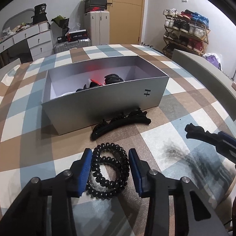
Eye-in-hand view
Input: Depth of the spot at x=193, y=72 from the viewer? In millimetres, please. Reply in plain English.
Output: Seen from the camera, the spot at x=193, y=72 lies at a depth of 377 mm.
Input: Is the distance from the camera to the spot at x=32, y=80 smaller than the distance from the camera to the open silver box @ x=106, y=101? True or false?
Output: False.
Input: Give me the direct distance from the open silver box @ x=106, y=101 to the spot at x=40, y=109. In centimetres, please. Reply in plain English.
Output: The direct distance between the open silver box @ x=106, y=101 and the spot at x=40, y=109 works out to 14 cm.
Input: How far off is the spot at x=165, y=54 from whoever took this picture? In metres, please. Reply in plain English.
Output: In this image, the depth of the spot at x=165, y=54 is roughly 1.47 m.
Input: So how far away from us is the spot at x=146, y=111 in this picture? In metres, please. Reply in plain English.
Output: The spot at x=146, y=111 lies at roughly 0.17 m from the camera.
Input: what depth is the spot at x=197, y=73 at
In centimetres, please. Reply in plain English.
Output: From the lens, the spot at x=197, y=73 is about 36 cm away.
